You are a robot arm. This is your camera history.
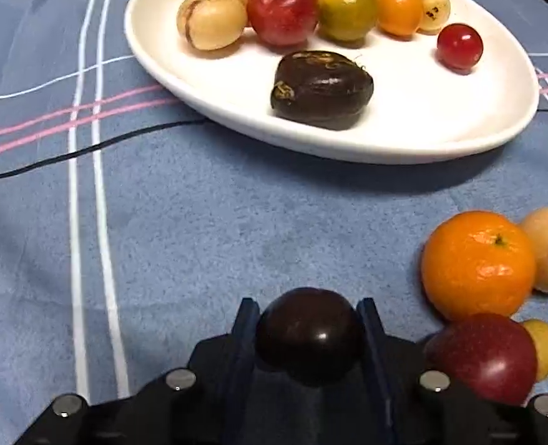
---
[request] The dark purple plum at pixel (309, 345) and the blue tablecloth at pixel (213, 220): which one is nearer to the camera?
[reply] the dark purple plum
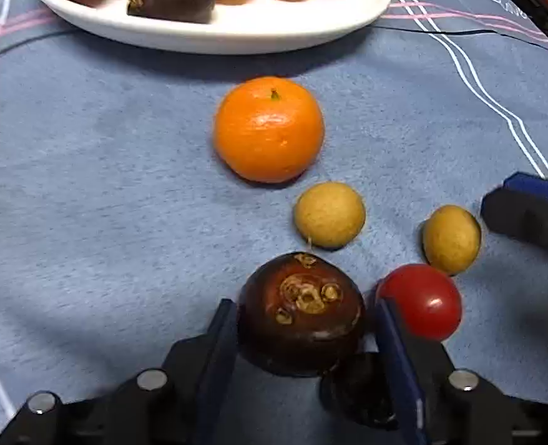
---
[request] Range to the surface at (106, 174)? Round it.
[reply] 15 cm
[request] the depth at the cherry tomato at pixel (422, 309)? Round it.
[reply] 12 cm
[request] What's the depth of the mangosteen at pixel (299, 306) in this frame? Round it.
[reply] 11 cm
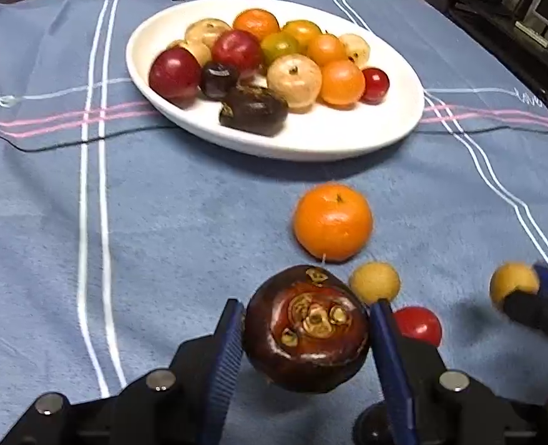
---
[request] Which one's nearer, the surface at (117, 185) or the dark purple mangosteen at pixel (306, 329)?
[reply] the dark purple mangosteen at pixel (306, 329)
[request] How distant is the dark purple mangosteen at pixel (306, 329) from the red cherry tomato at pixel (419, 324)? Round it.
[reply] 8 cm
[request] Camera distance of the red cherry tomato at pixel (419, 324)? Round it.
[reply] 17 cm
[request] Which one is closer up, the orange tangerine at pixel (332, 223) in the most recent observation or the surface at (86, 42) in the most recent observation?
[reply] the orange tangerine at pixel (332, 223) in the most recent observation
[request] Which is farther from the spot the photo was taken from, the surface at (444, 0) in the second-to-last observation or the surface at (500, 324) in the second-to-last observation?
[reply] the surface at (444, 0) in the second-to-last observation
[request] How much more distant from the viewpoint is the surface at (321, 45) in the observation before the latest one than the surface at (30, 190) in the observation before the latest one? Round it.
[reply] 7 cm
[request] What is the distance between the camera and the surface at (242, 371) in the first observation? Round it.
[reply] 9 cm
